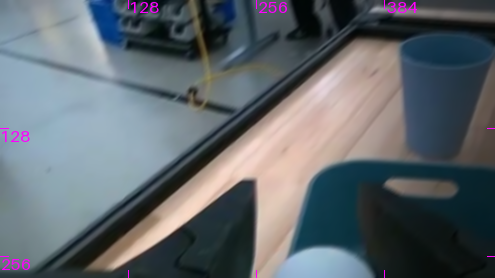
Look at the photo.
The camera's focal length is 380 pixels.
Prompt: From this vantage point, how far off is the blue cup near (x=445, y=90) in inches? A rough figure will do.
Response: ~13 in

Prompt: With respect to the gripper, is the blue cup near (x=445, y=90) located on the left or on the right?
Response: right

